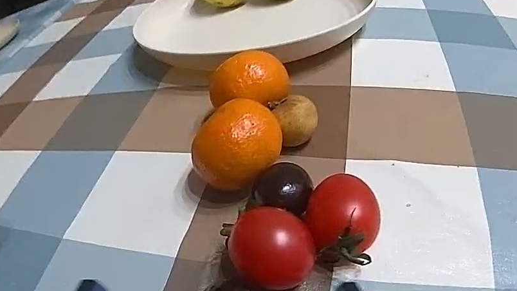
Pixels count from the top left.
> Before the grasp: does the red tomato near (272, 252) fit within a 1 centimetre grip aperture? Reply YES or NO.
NO
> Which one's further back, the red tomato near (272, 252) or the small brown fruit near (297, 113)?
the small brown fruit
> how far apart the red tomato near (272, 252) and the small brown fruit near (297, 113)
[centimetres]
8.1 centimetres
